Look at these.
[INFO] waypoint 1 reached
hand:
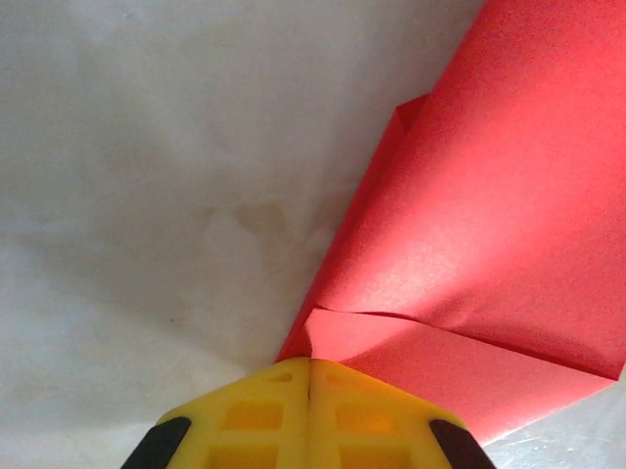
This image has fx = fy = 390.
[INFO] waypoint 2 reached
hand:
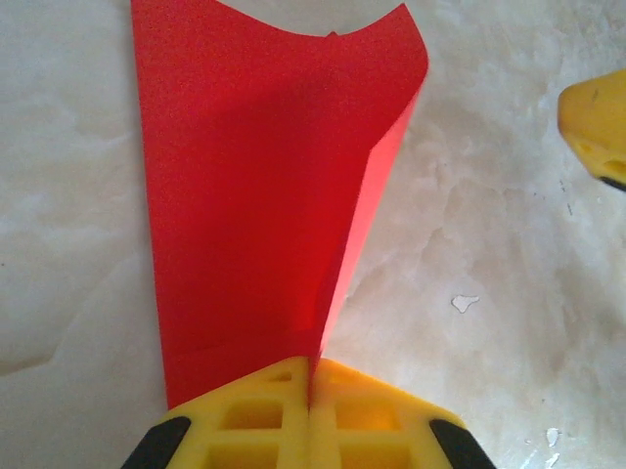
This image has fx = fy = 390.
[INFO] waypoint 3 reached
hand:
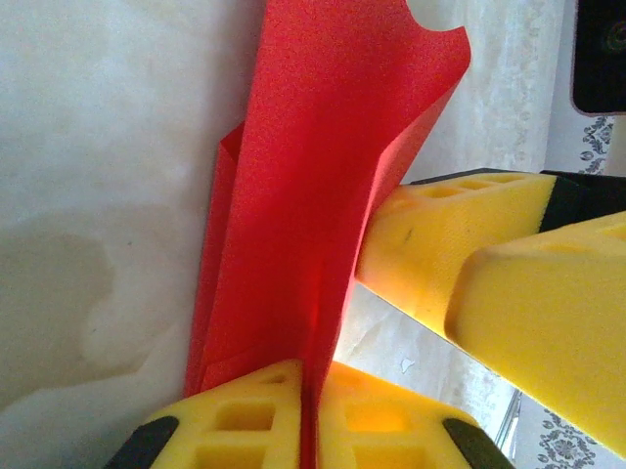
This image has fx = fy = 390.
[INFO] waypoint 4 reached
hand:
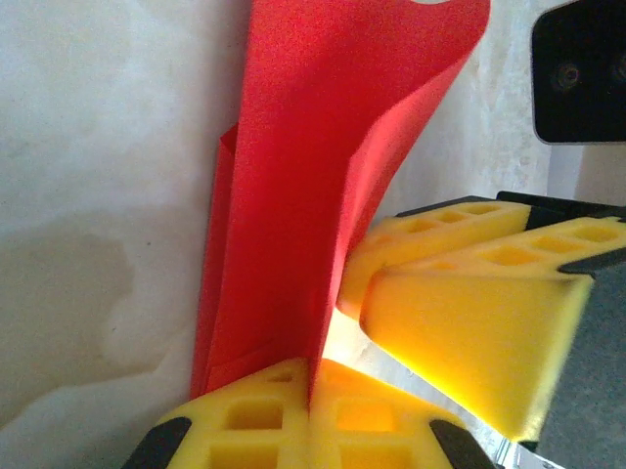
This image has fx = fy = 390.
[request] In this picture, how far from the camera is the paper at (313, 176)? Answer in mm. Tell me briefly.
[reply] It's roughly 78 mm from the lens.
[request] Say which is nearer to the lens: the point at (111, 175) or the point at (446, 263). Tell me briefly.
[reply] Closer: the point at (111, 175)
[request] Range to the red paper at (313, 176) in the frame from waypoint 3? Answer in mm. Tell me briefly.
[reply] Roughly 88 mm from the viewpoint.
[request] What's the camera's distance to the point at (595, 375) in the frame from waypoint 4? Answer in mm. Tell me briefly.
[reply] Maybe 72 mm.
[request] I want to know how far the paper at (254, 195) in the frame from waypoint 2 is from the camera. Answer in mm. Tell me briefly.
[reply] Somewhere near 115 mm.
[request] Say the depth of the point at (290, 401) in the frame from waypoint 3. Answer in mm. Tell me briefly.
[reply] About 70 mm.
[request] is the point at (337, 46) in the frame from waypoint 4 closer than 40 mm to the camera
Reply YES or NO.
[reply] NO
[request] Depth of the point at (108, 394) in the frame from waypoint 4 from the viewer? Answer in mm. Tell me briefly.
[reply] Roughly 62 mm.
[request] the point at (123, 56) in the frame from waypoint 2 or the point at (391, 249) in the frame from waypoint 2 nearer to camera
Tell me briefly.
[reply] The point at (123, 56) in the frame from waypoint 2 is closer to the camera.
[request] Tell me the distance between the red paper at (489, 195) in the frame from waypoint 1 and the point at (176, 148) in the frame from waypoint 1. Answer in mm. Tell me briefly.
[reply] Close to 65 mm.
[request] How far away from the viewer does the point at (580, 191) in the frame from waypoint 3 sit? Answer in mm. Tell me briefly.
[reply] Maybe 114 mm.
